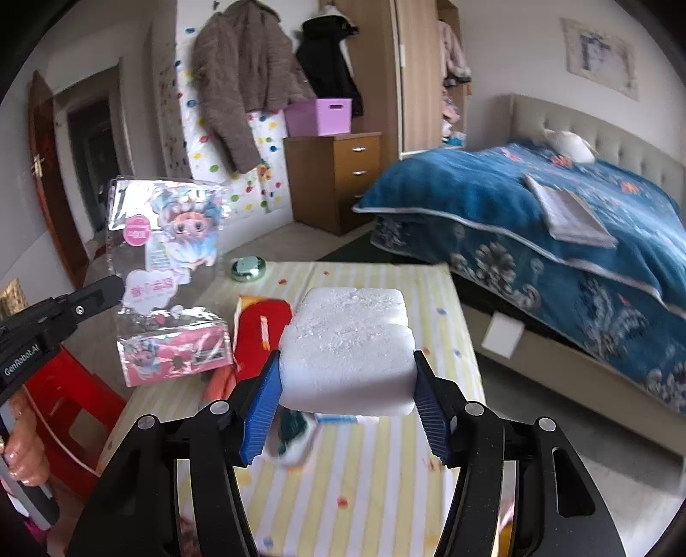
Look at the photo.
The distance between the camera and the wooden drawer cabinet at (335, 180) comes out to 132.6 centimeters.
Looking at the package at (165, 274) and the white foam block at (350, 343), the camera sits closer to the white foam block.
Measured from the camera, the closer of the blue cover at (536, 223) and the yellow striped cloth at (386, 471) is the yellow striped cloth.
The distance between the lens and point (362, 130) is 143.7 centimeters.
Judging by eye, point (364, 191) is 150.2 centimeters from the camera.
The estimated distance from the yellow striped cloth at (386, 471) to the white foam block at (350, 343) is 17.2 centimeters.
